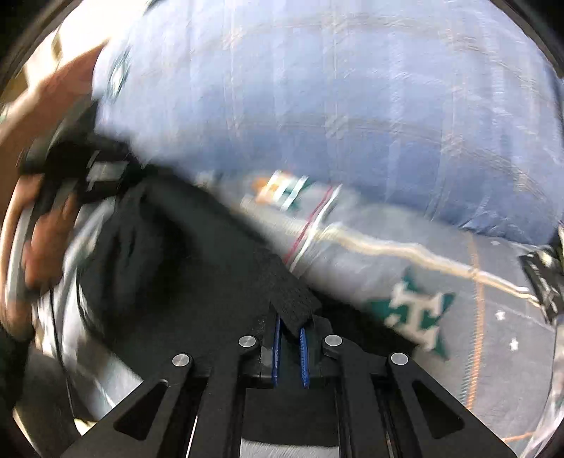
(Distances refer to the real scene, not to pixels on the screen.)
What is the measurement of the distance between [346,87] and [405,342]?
0.284m

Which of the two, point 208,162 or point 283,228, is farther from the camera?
point 208,162

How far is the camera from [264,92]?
24.7 centimetres

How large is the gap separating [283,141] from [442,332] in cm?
30.7

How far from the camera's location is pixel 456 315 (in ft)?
0.526

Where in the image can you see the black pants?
[176, 264]

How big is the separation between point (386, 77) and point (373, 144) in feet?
0.304

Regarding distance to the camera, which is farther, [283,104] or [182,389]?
[283,104]

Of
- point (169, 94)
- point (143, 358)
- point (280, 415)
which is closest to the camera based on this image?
point (280, 415)

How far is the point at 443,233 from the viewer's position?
241 mm

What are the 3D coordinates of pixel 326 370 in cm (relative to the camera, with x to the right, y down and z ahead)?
(1.4, 4.5, 6.6)

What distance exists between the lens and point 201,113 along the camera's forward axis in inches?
11.64

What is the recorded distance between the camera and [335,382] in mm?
62

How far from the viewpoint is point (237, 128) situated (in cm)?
29.6

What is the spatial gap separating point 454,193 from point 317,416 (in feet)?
0.993

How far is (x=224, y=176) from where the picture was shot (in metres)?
0.354

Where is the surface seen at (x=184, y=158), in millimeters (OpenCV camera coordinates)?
(-204, -168, 373)

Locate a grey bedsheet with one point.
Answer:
(476, 282)

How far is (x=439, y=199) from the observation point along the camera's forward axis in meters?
0.244
